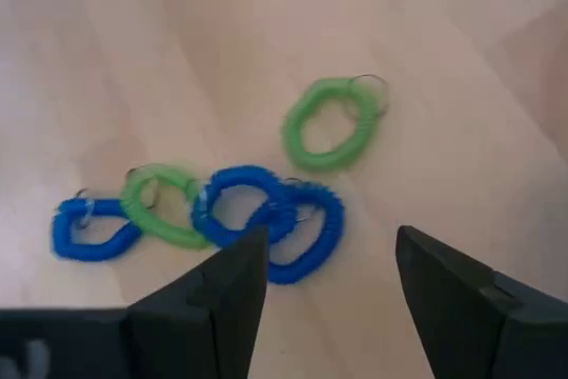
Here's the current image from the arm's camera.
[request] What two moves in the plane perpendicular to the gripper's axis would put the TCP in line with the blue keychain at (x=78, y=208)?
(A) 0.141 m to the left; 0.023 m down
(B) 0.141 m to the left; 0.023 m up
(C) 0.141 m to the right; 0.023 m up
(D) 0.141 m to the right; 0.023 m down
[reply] A
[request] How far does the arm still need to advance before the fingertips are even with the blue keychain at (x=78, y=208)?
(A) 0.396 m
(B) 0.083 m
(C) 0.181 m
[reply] B
